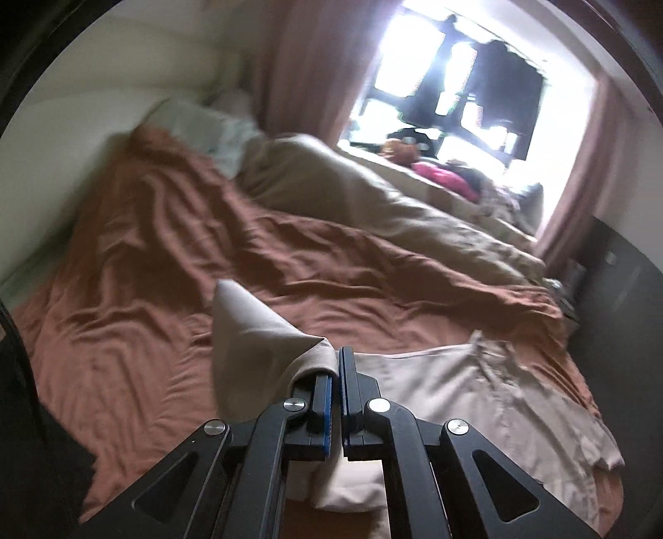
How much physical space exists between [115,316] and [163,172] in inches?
13.93

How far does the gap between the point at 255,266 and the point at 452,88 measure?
1.918m

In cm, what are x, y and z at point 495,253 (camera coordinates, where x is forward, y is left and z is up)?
(90.7, -67.6, 14.3)

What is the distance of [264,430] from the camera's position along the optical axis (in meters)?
0.063

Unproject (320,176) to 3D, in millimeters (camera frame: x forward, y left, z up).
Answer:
(760, 44, 355)

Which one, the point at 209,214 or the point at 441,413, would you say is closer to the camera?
the point at 441,413

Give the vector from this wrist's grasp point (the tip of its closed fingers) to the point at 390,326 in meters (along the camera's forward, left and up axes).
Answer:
(0.414, -0.124, -0.049)

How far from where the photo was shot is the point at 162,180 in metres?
0.448

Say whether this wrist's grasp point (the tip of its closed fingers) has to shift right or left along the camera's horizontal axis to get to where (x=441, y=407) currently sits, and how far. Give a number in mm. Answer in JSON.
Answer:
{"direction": "right", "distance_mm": 191}

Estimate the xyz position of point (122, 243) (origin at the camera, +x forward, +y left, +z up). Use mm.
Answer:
(358, 406, 85)

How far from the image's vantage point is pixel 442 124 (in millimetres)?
1585

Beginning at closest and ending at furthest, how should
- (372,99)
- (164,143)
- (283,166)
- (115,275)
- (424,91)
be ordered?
1. (115,275)
2. (164,143)
3. (283,166)
4. (424,91)
5. (372,99)

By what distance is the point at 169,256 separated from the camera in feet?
1.331

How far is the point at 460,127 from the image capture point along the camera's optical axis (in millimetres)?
1534

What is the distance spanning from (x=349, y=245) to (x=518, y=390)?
1.918 feet

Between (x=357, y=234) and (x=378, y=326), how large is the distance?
0.272m

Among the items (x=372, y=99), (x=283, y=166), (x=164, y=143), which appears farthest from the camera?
(x=372, y=99)

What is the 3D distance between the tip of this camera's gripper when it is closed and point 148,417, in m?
0.295

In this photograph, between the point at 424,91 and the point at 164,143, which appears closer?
the point at 164,143

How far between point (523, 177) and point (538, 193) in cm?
23.8

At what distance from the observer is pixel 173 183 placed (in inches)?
18.17

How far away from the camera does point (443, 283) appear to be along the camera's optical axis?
2.159 ft

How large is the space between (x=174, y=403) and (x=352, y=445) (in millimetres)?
321

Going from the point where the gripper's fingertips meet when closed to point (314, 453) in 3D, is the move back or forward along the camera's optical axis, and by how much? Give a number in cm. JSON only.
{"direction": "back", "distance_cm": 6.7}

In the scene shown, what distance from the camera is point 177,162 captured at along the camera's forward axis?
0.490m

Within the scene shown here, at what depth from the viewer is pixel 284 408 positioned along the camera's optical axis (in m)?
0.073
